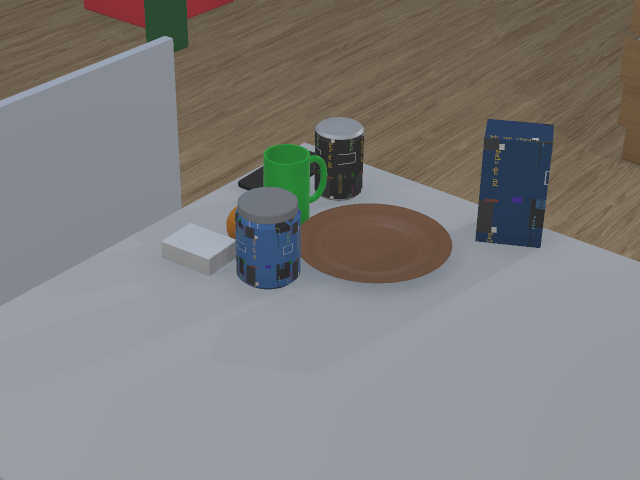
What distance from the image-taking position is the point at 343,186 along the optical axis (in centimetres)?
185.8

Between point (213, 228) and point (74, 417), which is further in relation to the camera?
point (213, 228)

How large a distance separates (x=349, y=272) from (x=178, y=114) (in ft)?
7.010

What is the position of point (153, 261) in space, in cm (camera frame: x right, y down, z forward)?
(-23.3, 3.0, 171.4)

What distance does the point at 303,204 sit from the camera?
1.773 meters

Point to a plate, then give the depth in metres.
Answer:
(374, 243), 1.756 metres

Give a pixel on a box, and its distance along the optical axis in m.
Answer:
(514,182), 1.713 m

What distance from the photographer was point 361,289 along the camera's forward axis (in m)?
1.658

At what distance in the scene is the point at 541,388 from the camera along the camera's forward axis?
1.472 metres

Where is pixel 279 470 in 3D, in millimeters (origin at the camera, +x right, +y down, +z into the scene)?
(-44, 252, 1339)

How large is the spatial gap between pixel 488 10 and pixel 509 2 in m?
0.128

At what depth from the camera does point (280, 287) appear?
165.6 cm

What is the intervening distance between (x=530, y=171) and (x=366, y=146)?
185.5cm

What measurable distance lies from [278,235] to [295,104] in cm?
221.9

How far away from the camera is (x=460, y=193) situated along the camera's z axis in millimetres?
3298

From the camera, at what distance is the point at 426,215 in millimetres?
1806

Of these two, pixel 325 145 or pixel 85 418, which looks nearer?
pixel 85 418

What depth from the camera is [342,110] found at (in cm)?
375.5

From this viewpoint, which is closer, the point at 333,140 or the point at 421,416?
the point at 421,416
